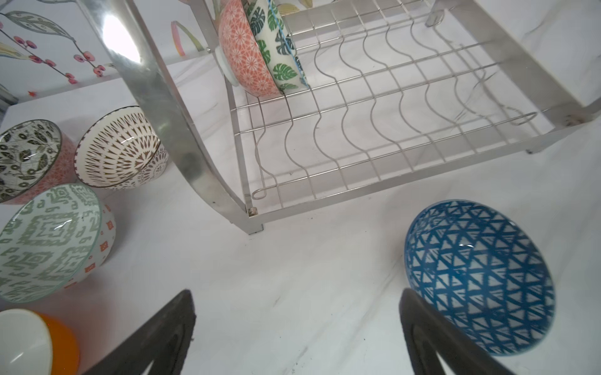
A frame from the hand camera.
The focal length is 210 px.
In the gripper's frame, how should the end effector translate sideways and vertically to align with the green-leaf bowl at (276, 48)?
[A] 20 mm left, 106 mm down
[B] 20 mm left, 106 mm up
B
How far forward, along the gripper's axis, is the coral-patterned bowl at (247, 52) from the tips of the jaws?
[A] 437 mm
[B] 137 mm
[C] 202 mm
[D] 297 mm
C
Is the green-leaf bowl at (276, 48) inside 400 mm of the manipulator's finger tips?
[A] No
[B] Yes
B
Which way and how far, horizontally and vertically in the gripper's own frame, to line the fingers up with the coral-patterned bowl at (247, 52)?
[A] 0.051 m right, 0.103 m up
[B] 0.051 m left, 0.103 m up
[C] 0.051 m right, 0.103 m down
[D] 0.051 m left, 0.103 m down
B
